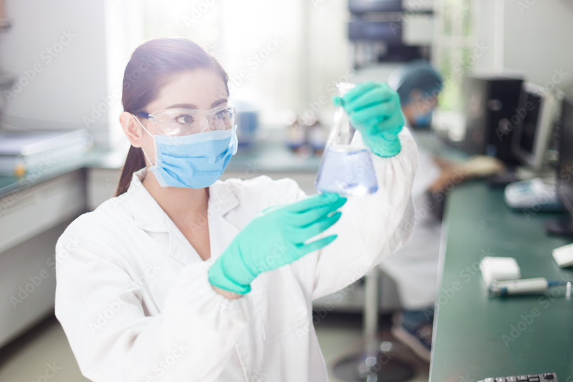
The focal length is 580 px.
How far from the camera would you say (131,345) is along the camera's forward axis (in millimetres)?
934

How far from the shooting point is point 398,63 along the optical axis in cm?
339

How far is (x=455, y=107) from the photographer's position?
423 cm

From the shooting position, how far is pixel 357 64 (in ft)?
11.2

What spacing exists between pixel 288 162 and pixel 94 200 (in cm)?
111

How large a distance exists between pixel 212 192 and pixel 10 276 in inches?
63.1

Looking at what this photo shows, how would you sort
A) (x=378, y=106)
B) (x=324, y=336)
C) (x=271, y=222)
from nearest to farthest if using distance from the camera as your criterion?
(x=271, y=222)
(x=378, y=106)
(x=324, y=336)

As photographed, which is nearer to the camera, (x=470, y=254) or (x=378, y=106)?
(x=378, y=106)

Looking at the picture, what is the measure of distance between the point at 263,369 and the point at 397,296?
2.22m

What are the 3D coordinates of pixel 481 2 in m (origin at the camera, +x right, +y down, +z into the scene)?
(1.25, -1.21, 3.75)

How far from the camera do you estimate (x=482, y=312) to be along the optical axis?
1.64 meters

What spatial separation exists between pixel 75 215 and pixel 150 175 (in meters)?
1.90

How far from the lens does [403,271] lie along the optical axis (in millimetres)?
2932

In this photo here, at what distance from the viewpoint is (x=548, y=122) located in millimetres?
2792

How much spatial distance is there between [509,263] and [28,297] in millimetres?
1932

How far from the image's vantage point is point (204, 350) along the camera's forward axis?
880mm

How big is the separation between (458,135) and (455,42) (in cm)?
62

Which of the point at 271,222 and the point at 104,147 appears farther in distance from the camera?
the point at 104,147

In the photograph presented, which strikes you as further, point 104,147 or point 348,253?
point 104,147

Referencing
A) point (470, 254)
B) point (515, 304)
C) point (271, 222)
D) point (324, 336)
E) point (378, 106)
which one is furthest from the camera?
point (324, 336)

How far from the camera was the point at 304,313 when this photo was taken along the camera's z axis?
1258 millimetres

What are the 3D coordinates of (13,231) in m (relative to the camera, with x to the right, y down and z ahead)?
(-1.17, 0.17, 2.48)

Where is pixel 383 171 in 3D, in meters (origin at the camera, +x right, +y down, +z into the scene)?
(0.19, -0.04, 1.13)
